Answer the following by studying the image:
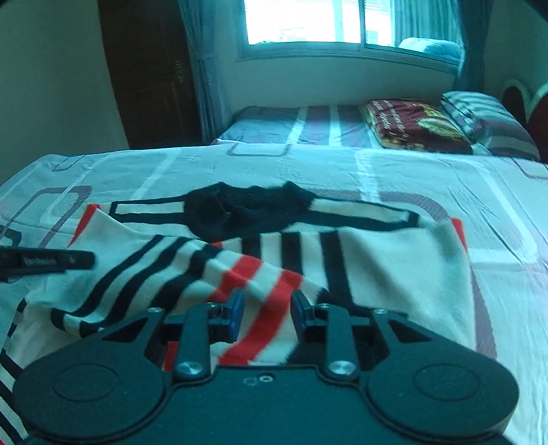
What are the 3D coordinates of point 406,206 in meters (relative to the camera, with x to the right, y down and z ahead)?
(0.164, -0.021, 0.290)

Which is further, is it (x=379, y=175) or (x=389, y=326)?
(x=379, y=175)

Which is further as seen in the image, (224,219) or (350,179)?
(350,179)

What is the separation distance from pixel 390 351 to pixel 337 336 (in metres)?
0.018

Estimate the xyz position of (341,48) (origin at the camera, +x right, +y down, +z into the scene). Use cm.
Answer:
(46.1, -118.7, 142.7)

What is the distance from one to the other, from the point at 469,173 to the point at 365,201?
0.228 metres

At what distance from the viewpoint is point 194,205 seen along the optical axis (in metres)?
0.311

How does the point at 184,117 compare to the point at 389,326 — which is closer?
the point at 389,326

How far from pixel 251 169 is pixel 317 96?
60.48 inches

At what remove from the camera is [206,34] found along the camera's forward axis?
1372 mm

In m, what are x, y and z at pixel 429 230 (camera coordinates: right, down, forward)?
(0.161, 0.006, 0.232)

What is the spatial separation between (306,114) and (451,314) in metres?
1.593

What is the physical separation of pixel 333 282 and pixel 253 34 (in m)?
1.984

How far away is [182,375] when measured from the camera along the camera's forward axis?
0.052 metres

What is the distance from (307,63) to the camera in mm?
1524

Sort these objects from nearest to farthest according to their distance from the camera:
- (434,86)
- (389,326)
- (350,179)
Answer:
1. (389,326)
2. (350,179)
3. (434,86)

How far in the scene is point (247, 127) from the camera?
138.9 cm

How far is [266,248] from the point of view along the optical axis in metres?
0.238

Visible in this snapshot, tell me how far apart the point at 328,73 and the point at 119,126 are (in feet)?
6.232

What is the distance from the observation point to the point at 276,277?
0.673ft

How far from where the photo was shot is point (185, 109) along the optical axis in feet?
6.121

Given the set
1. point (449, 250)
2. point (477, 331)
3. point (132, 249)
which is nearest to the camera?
point (477, 331)

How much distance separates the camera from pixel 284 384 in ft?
0.169
